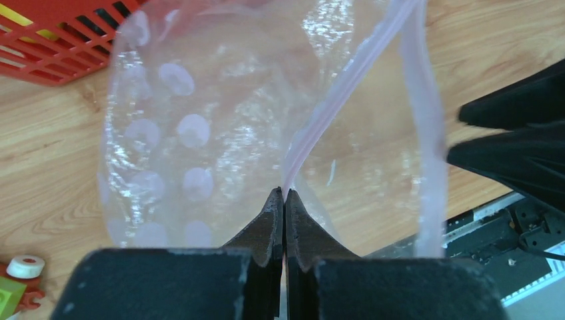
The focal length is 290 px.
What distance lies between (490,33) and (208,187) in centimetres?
42.8

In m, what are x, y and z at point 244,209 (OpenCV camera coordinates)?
(-0.050, 0.054, 0.339)

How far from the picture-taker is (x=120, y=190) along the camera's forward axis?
1.045 ft

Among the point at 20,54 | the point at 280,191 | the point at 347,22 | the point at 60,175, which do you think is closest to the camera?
the point at 280,191

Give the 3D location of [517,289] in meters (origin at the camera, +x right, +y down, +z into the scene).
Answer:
(0.303, 0.166, 0.375)

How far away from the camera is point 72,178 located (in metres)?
0.314

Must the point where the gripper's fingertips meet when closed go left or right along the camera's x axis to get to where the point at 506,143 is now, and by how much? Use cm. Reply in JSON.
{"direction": "right", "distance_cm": 10.5}

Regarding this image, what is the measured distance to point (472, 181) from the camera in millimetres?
377

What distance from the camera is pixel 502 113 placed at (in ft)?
0.542

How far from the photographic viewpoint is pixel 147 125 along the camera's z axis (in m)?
0.324

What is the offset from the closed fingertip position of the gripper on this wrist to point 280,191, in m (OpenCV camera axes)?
(-0.002, -0.003, -0.008)

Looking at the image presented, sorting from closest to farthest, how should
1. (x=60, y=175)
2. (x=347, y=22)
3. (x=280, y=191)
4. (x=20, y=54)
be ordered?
1. (x=280, y=191)
2. (x=20, y=54)
3. (x=60, y=175)
4. (x=347, y=22)

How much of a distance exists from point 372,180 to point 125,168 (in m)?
0.290

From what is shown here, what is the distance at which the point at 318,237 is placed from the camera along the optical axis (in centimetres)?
8.7

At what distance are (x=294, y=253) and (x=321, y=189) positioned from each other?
27.8cm

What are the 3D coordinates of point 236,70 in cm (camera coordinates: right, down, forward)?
(-6.1, -10.9, 34.0)

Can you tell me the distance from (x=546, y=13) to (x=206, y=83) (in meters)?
0.482

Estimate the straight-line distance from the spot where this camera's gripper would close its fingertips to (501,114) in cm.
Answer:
13.5

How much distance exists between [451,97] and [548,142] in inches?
11.42

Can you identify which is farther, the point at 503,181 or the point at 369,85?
the point at 369,85

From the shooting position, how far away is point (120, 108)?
1.049ft

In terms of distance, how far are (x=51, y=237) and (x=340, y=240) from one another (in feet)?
1.062

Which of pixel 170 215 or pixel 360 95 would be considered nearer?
pixel 170 215

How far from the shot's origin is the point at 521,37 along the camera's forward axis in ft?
1.304

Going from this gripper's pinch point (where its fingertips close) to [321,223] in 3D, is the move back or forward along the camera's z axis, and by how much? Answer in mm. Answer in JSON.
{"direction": "forward", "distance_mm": 199}

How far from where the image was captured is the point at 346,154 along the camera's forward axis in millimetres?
356
